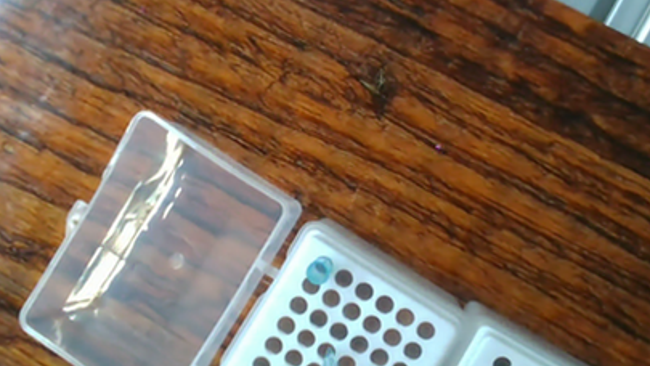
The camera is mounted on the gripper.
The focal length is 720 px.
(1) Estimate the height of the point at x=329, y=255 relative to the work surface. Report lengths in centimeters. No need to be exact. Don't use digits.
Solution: Six centimetres
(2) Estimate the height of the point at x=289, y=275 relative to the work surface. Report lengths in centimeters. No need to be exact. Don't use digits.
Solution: Six centimetres
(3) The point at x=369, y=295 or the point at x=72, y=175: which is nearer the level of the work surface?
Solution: The point at x=72, y=175
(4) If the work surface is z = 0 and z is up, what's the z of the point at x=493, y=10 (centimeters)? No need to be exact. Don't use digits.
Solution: Zero centimetres
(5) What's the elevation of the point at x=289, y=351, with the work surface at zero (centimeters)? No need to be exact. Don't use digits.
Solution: Six centimetres
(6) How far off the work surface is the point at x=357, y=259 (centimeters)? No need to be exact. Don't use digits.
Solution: Five centimetres
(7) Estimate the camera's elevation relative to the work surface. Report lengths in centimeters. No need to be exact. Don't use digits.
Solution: Thirty-seven centimetres
